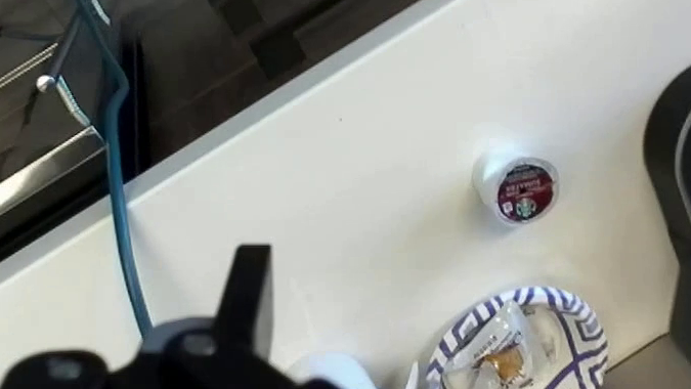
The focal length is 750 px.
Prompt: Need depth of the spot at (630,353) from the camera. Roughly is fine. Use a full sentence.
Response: The z-distance from the camera to the spot at (630,353) is 640 mm.

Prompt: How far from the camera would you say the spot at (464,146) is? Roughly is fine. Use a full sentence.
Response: Along the camera's viewing axis, the spot at (464,146) is 525 mm out.

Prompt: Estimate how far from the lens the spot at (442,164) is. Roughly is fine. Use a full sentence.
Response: The spot at (442,164) sits 526 mm from the camera.

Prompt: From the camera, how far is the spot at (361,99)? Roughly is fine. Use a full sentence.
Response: Along the camera's viewing axis, the spot at (361,99) is 492 mm out.

